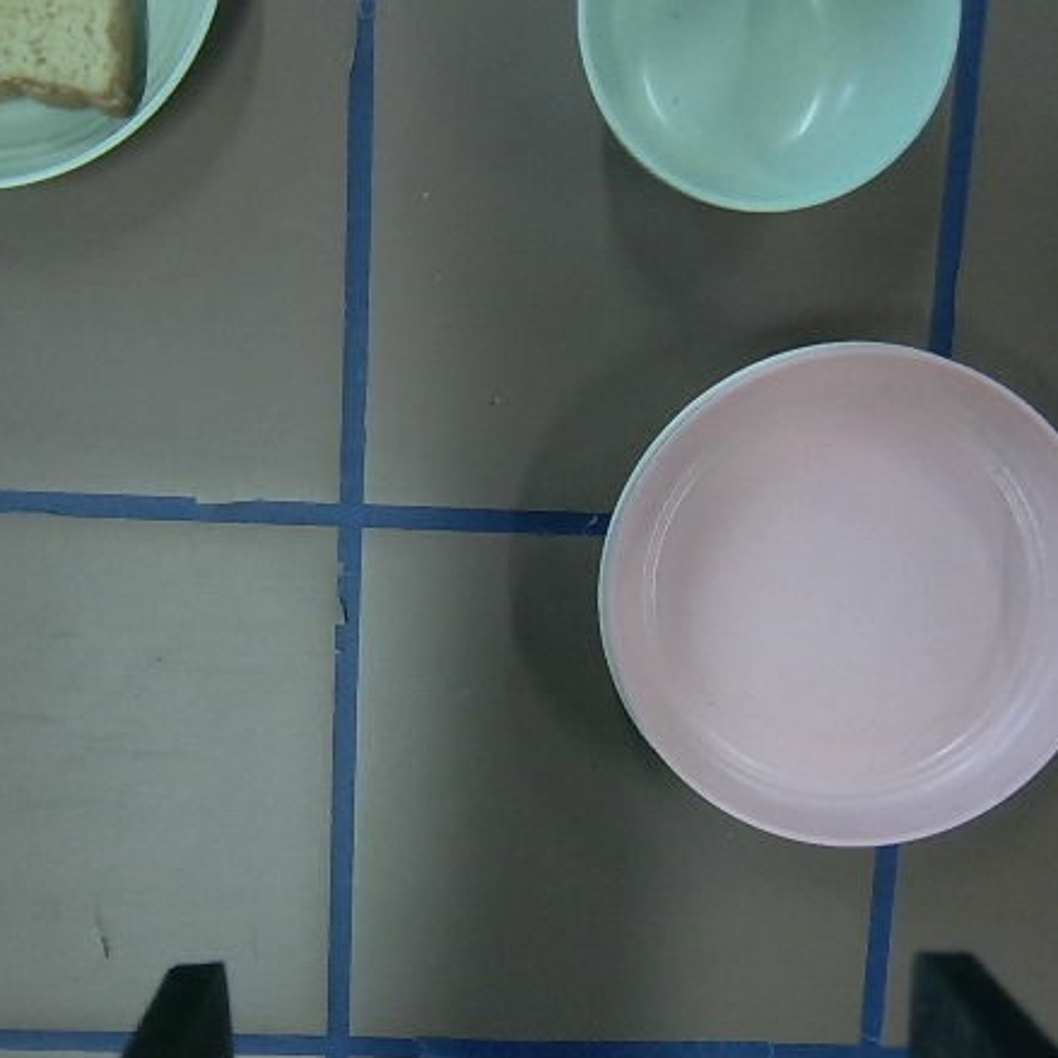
The pink plate at pixel (859, 567) is approximately 19.9 cm in width.
The depth at the cream plate at pixel (6, 143) is 43.2 cm.
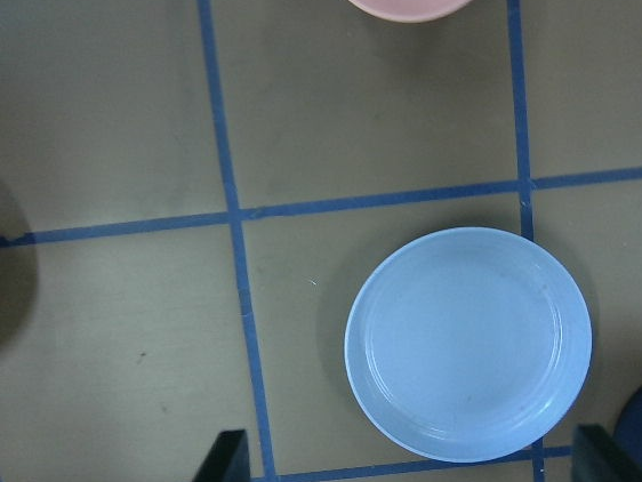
The blue plate at pixel (468, 334) is approximately 19.8 cm in width.
The depth at the blue plate at pixel (468, 334) is 44.9 cm.
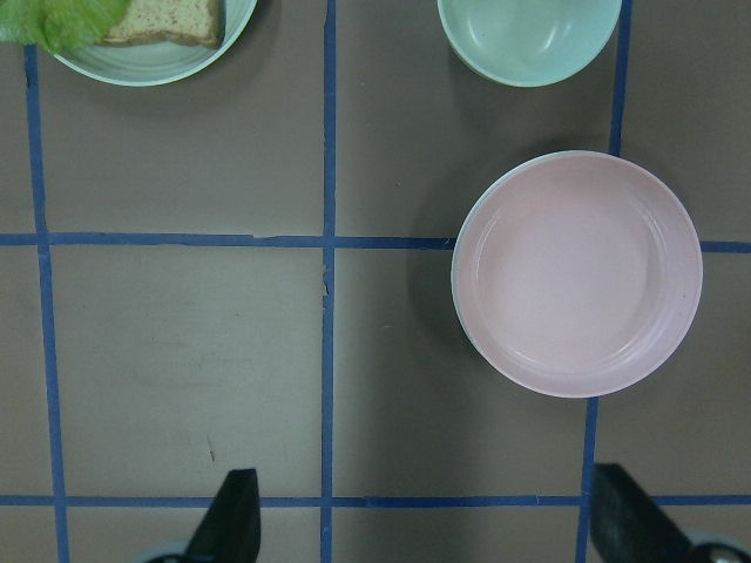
The depth at the pink plate at pixel (577, 264) is 47.1 cm.
